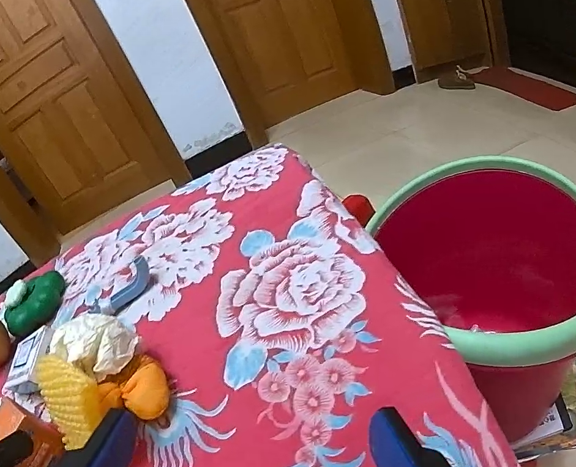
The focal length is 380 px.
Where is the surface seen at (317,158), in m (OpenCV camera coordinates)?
(0.139, -0.349, 1.699)

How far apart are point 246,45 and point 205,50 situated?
1.164 ft

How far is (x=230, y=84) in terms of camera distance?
5.878ft

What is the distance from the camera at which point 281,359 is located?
224 millimetres

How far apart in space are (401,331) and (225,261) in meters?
0.169

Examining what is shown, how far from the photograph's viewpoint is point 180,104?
68.30 inches

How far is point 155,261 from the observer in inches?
14.23

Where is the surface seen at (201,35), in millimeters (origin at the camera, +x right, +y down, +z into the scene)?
(-379, -981, 1612)

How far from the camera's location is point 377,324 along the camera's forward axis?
224 millimetres

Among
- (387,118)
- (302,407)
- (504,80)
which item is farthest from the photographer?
(504,80)

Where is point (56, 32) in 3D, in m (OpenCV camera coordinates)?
(-1.111, -1.119, 1.460)

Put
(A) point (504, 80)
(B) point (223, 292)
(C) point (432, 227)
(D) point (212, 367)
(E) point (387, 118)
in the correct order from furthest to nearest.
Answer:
(A) point (504, 80), (E) point (387, 118), (C) point (432, 227), (B) point (223, 292), (D) point (212, 367)

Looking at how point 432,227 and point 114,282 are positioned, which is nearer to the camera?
point 114,282

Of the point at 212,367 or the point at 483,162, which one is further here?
the point at 483,162

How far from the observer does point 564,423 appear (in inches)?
12.92

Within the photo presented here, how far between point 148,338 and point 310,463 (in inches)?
6.72

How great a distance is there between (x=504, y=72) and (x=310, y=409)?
277.1 cm

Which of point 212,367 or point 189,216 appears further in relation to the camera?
point 189,216

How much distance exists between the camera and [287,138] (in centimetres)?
198.7

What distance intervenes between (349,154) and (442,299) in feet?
4.110

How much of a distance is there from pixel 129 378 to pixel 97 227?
6.369ft

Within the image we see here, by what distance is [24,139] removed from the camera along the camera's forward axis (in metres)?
1.687

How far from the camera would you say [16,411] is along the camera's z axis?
7.21 inches
